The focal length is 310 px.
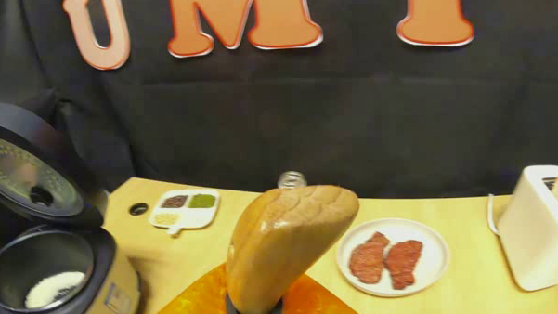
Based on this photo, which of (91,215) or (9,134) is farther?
(91,215)

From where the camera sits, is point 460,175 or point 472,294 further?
point 460,175

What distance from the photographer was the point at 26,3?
0.514 metres

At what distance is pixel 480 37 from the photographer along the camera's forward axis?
0.455 metres

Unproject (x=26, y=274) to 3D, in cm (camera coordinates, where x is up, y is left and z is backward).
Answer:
(-25.1, 42.1, -33.5)

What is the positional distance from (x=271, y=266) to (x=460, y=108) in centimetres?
62.5

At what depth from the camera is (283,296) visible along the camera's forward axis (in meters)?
0.106

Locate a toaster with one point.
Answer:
(543,235)

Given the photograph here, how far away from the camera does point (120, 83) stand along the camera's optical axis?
2.417ft

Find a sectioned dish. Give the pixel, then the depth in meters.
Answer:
(184, 209), 0.684 meters

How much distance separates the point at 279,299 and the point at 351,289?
1.343 feet

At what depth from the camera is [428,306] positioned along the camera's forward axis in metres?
0.375

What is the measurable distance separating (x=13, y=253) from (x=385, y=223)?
2.236 ft

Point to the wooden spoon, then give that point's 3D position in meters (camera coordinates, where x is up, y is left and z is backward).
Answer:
[285, 242], at (-0.027, -0.002, -0.081)

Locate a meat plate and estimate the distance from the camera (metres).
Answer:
(393, 257), 0.479 metres

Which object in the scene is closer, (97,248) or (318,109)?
(97,248)

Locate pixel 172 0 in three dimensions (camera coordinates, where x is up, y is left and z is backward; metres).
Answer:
(0.400, 0.238, -0.559)

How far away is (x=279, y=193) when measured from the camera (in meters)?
0.090

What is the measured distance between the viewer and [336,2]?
50.2 cm

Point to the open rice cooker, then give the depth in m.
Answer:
(58, 290), 0.361 m

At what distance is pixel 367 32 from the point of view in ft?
1.719

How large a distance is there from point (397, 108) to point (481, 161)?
264 millimetres
